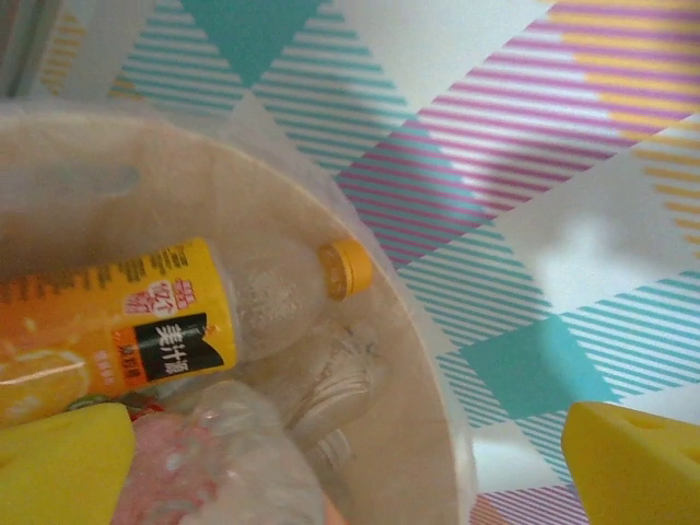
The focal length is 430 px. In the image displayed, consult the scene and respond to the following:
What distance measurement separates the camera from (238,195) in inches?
8.70

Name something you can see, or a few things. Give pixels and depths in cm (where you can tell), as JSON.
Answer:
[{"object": "bagged bin", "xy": [421, 461], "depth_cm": 22.8}, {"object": "orange cap", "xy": [349, 269], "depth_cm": 22.5}, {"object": "red label", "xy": [209, 465]}]

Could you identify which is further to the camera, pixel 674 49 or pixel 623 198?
pixel 623 198

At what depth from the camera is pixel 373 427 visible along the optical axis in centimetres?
25.3

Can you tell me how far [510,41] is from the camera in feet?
0.769

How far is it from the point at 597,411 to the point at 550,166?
0.693 ft

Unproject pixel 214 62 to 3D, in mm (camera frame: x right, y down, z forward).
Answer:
(-94, -146, 311)

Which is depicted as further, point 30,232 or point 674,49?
point 674,49

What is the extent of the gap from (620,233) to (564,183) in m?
0.047

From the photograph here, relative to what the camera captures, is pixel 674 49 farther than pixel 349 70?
No

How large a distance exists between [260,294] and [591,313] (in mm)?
235

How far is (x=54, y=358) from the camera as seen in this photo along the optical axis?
0.490ft

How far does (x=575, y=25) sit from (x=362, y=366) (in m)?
0.218

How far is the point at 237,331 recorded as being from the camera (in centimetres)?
18.3

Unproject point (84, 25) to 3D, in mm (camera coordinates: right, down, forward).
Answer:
(-205, -189, 336)

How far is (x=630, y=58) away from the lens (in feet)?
0.717

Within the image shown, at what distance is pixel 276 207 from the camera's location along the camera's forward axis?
22.8cm

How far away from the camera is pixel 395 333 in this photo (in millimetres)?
248
